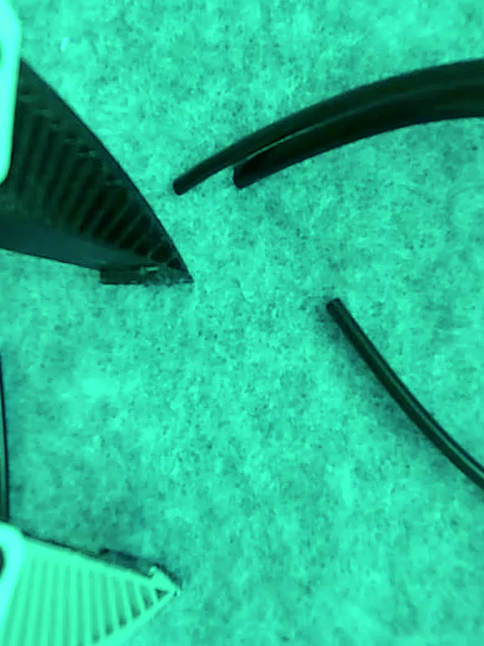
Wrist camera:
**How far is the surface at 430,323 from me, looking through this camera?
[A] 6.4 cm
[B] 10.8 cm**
[B]

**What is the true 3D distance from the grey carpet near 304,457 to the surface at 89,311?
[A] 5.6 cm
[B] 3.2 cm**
[A]

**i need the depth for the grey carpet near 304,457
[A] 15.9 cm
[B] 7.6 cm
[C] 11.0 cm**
[C]

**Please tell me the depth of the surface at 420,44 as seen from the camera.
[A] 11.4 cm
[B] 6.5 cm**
[A]

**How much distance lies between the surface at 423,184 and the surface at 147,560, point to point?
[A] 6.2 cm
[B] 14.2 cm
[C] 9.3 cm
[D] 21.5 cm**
[C]

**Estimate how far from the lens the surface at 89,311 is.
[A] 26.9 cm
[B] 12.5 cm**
[B]

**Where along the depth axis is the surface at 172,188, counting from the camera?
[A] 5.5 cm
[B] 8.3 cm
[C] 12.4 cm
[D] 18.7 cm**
[C]

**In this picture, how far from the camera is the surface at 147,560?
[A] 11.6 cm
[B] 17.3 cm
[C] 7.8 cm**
[A]

